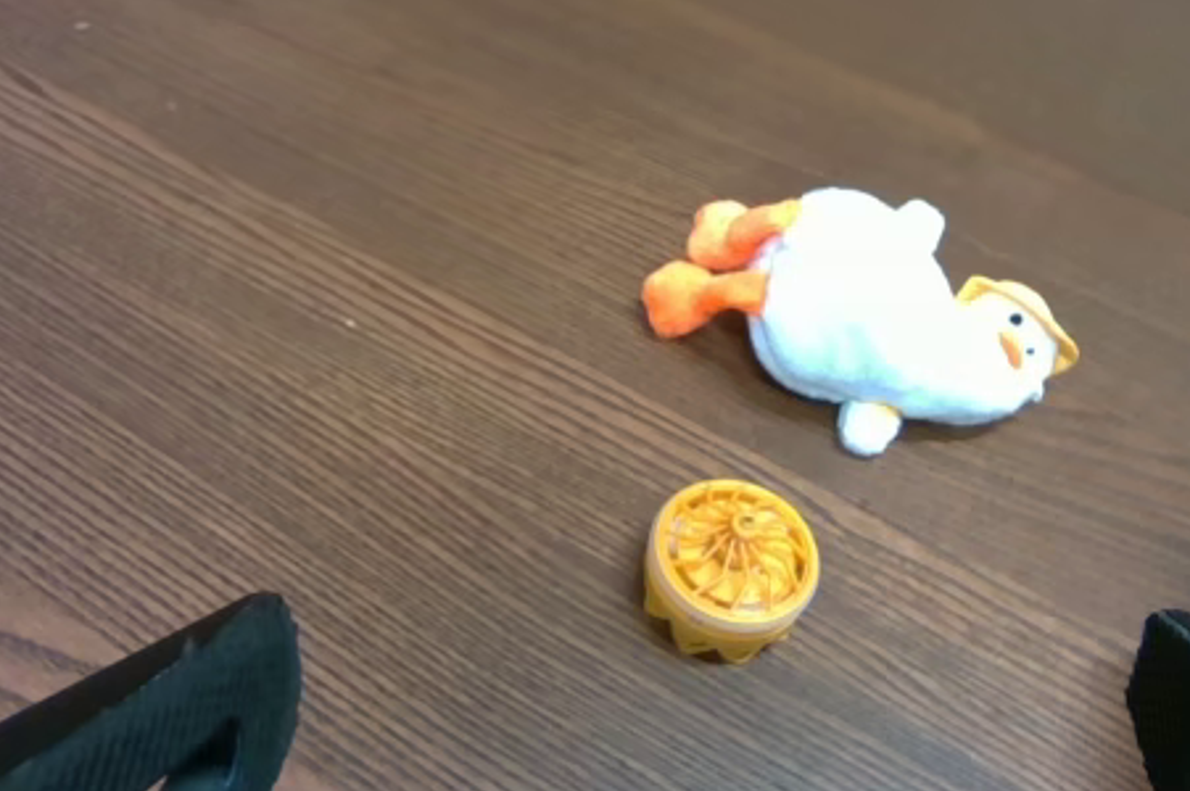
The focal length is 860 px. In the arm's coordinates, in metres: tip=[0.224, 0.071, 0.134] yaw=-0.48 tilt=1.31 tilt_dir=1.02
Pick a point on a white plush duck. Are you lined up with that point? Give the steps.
White plush duck: pixel (885, 346)
Spot straight below the gripper: below the image
Gap right in the image ≈ 0.088 m
Gap up in the image ≈ 0.181 m
Image right, in the arm's axes = (cos(yaw), sin(yaw)) = (cos(-0.48), sin(-0.48)) = (0.887, -0.462)
Image up, in the arm's axes = (-sin(yaw), cos(yaw)) = (0.462, 0.887)
Move = gap right × image right + gap up × image up = 0.088 × (0.887, -0.462) + 0.181 × (0.462, 0.887) = (0.162, 0.120) m
Goal = tip + move = (0.224, 0.071) + (0.162, 0.120) = (0.386, 0.191) m
Length of the move = √(0.162² + 0.120²) = 0.202 m
Lined up (within 0.02 m)? 0.202 ≥ 0.02, so no
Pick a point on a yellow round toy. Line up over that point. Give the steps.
Yellow round toy: pixel (732, 552)
Spot straight below the gripper: below the image
Gap right in the image ≈ 0.036 m
Gap up in the image ≈ 0.096 m
Image right, in the arm's axes = (cos(yaw), sin(yaw)) = (cos(-0.48), sin(-0.48)) = (0.887, -0.462)
Image up, in the arm's axes = (-sin(yaw), cos(yaw)) = (0.462, 0.887)
Move = gap right × image right + gap up × image up = 0.036 × (0.887, -0.462) + 0.096 × (0.462, 0.887) = (0.076, 0.069) m
Goal = tip + move = (0.224, 0.071) + (0.076, 0.069) = (0.300, 0.140) m
Length of the move = √(0.076² + 0.069²) = 0.103 m
Lined up already (within 0.02 m)? 0.103 ≥ 0.02, so no
